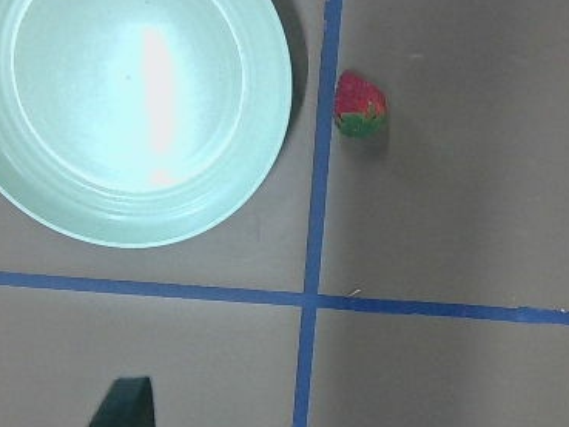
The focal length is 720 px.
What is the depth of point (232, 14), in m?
0.404
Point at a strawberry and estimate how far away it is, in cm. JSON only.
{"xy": [361, 102], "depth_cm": 40.2}
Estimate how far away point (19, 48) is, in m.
0.415
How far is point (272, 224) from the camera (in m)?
0.456
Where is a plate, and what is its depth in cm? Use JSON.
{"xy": [117, 70], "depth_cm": 42.0}
